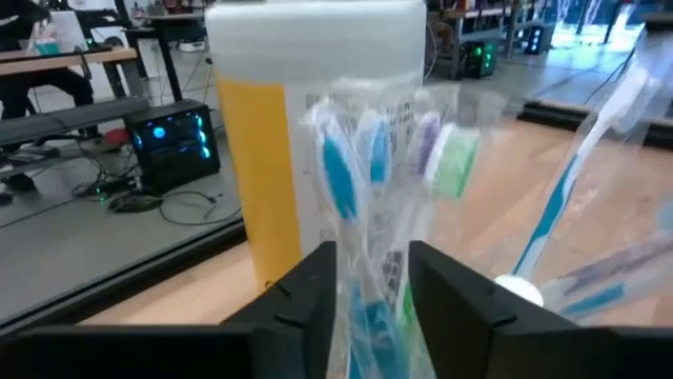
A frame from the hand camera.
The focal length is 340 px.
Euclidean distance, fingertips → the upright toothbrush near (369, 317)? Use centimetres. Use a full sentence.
From the fingertips, the distance to the upright toothbrush near (369, 317) comes to 3.5 centimetres.

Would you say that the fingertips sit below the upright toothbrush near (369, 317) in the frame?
No.

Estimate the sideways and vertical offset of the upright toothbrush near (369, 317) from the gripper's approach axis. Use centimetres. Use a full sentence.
The in-plane displacement from the gripper axis to the upright toothbrush near (369, 317) amounts to 0.1 centimetres right and 3.3 centimetres down.

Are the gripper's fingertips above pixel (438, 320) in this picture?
Yes.

